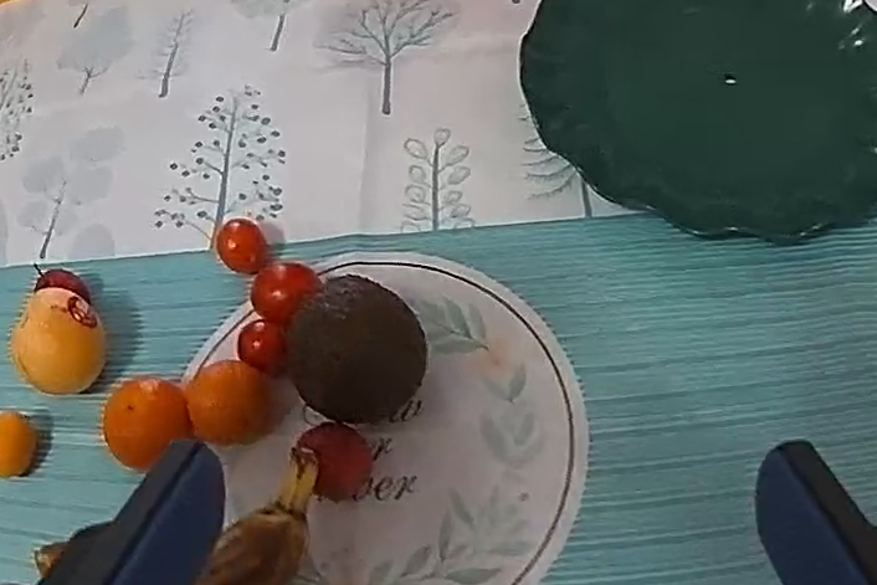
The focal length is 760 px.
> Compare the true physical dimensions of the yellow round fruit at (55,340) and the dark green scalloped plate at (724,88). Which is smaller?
The yellow round fruit
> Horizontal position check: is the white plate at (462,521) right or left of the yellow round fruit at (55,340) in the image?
Right
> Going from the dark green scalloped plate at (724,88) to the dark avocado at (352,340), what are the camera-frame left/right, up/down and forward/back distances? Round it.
Left: 20 cm, then down: 13 cm, then back: 11 cm
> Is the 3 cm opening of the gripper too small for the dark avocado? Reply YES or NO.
YES
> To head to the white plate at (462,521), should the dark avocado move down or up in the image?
Down
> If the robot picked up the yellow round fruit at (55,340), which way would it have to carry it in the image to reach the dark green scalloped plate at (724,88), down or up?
Up
